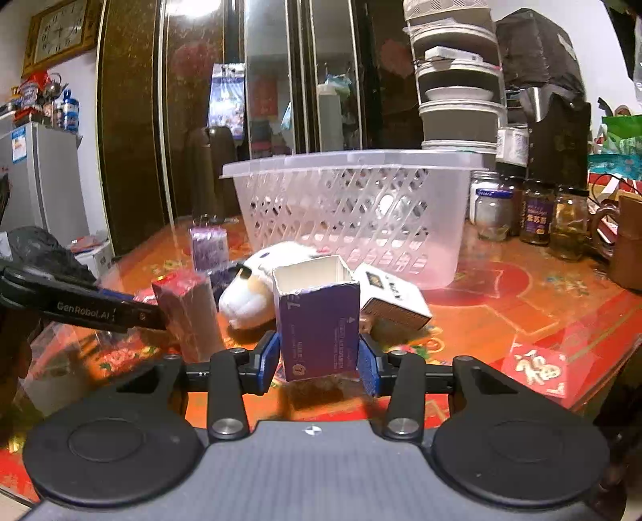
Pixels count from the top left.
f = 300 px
Q1. I'd like to know the distance between the open purple box at x=319, y=321 and point x=500, y=316. Measure in inches.
A1. 7.4 inches

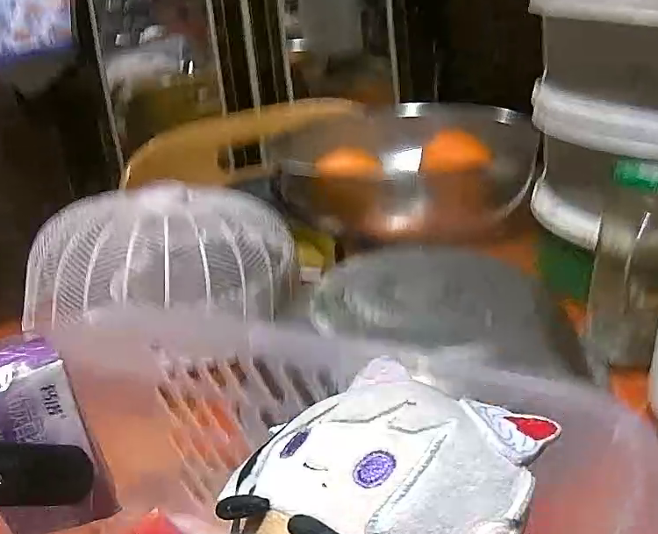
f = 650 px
Q2. I'd like to know the distance between the grey-white plush cat at x=368, y=530 and point x=634, y=65. Measure in inches.
A2. 17.7 inches

